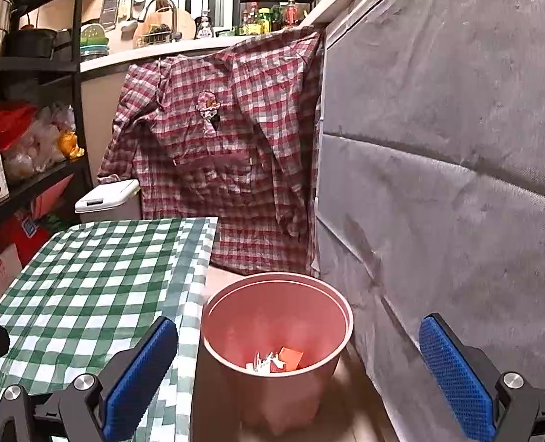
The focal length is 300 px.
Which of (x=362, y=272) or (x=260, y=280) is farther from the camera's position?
(x=260, y=280)

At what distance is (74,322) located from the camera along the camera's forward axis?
397 millimetres

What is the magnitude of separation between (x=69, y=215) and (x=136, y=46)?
36.76 inches

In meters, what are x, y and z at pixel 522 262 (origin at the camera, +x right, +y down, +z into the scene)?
(0.160, 0.024, 0.141)

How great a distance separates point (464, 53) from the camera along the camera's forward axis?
174 millimetres

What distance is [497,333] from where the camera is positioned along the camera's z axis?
16.0 centimetres

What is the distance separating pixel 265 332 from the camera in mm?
600

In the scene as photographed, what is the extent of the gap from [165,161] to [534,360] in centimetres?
112.9

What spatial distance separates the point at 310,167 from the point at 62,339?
66.7cm

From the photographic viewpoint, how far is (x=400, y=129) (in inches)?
12.07

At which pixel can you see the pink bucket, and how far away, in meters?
(219, 342), 0.518 meters

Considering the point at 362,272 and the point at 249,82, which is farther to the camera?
the point at 249,82

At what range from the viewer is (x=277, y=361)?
559 mm

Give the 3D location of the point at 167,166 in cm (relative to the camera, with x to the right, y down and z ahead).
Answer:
(-39.2, -20.4, 105.7)

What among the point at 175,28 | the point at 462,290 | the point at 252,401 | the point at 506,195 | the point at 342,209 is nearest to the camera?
the point at 506,195

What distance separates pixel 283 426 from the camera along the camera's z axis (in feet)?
1.543

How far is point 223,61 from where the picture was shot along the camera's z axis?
31.76 inches

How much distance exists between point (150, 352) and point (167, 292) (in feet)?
1.362
